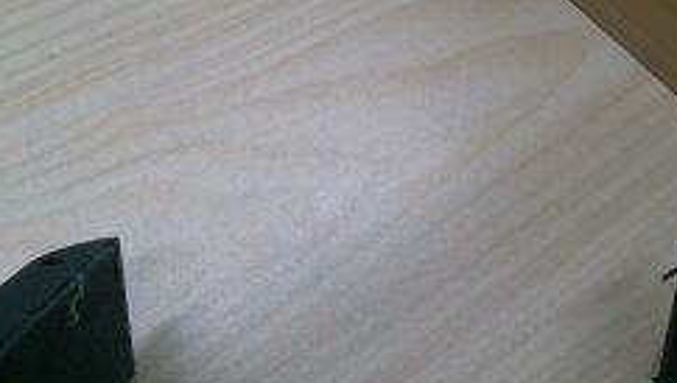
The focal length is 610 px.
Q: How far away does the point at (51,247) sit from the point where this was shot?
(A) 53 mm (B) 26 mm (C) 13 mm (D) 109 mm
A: D
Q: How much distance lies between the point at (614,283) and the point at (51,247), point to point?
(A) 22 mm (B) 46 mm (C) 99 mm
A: C
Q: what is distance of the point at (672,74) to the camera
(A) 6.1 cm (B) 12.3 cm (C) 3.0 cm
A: B
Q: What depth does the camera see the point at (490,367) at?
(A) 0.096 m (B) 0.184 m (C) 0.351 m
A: A
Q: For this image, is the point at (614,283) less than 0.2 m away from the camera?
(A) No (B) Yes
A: B
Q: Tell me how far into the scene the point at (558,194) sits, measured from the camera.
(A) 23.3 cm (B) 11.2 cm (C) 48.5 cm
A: B
